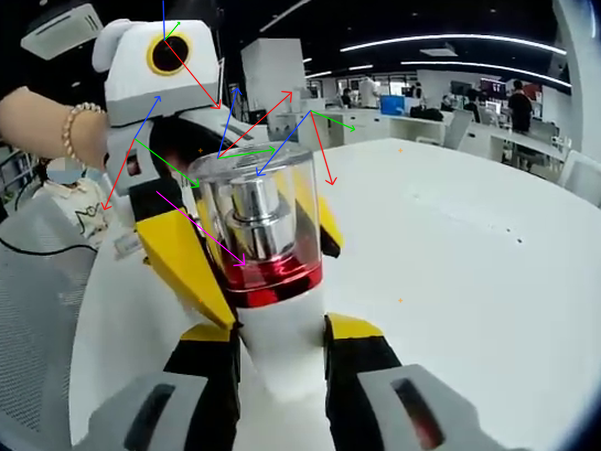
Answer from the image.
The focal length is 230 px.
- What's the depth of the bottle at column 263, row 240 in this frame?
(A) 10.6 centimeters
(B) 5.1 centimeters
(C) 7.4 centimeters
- C
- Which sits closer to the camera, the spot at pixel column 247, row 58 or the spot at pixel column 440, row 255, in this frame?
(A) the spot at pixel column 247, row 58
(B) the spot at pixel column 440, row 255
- B
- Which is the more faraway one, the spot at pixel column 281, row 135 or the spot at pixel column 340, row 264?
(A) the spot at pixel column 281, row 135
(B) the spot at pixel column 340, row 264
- A
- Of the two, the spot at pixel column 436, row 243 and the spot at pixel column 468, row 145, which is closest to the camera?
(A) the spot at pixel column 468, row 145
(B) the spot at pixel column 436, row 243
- B
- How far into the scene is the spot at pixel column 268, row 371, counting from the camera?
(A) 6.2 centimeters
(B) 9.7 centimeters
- B
